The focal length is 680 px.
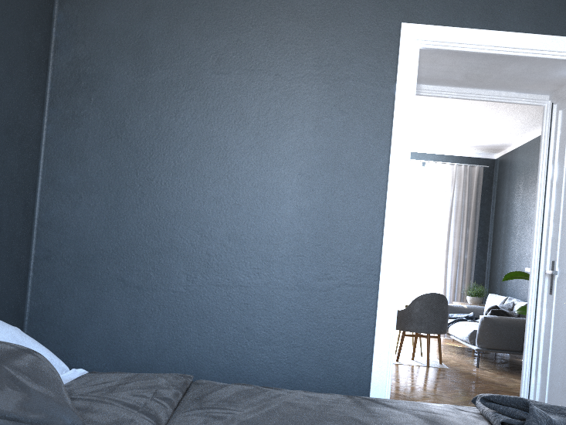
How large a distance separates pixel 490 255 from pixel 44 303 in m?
8.62

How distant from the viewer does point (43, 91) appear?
3514 mm

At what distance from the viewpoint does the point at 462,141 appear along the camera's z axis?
10.1 m

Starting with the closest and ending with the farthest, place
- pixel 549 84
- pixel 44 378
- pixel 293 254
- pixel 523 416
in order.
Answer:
pixel 44 378 → pixel 523 416 → pixel 293 254 → pixel 549 84

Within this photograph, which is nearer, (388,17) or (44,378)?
(44,378)

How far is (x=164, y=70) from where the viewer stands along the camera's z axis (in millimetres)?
3535

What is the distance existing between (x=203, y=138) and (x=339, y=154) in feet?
2.27

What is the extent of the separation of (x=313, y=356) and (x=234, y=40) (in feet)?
5.41

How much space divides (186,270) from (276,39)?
1.25 m

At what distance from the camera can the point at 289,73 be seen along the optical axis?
3512 mm

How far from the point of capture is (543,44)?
345cm

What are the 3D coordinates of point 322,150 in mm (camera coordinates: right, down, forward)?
(200, -313, 3478)

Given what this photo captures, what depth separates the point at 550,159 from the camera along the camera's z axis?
4.34 m

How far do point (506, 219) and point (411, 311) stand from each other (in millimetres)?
3474

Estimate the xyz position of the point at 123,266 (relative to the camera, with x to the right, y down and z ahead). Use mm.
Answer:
(-802, 272, 3474)

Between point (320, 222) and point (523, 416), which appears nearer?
point (523, 416)

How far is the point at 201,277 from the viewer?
136 inches

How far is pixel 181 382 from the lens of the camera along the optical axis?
2278 mm

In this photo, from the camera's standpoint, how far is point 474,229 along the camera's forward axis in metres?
10.8

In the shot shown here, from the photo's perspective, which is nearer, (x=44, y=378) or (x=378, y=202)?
(x=44, y=378)

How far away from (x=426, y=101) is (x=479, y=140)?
231 cm

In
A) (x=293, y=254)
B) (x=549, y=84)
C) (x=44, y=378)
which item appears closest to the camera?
(x=44, y=378)

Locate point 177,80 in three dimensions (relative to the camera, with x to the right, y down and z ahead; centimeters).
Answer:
(-54, -67, 353)
